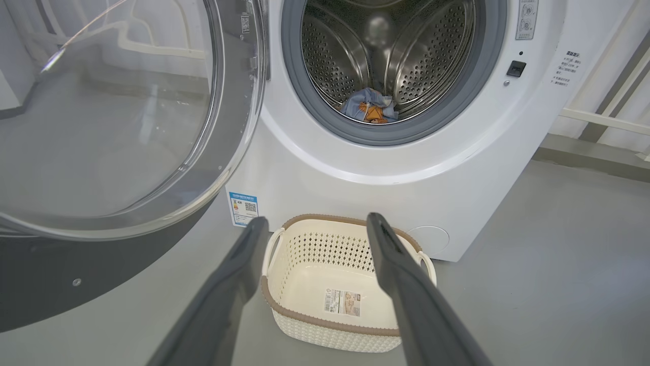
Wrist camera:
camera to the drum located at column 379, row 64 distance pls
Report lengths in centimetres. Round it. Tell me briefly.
69 centimeters.
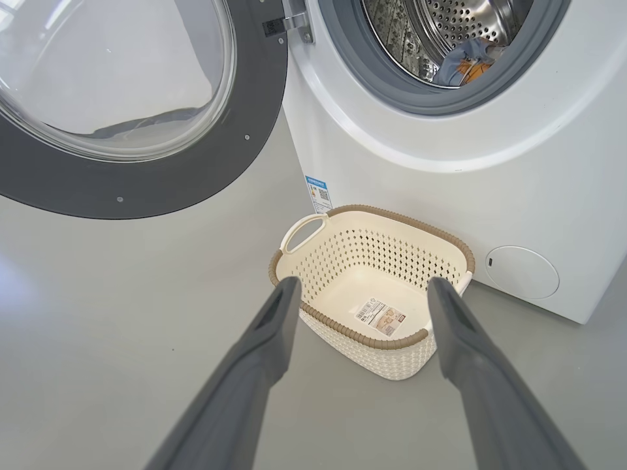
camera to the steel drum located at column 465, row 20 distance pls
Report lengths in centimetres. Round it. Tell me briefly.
58 centimeters.
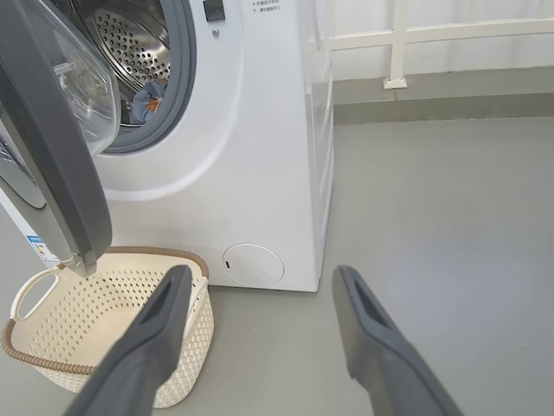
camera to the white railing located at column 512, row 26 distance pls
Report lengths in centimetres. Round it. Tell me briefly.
106 centimeters.
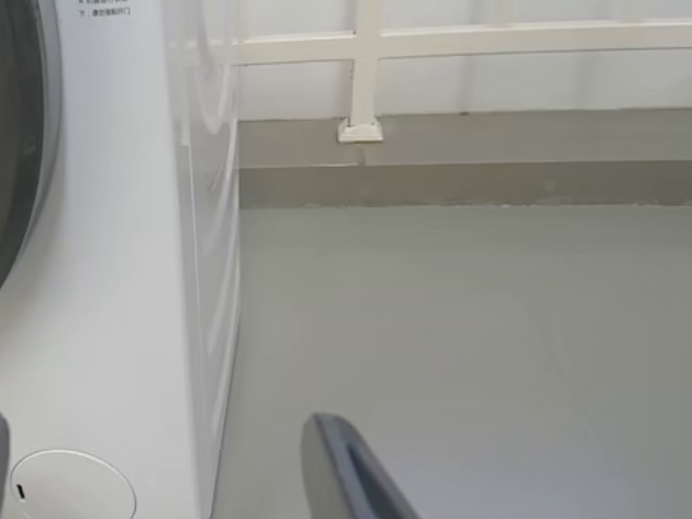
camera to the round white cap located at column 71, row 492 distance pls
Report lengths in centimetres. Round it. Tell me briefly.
55 centimeters.
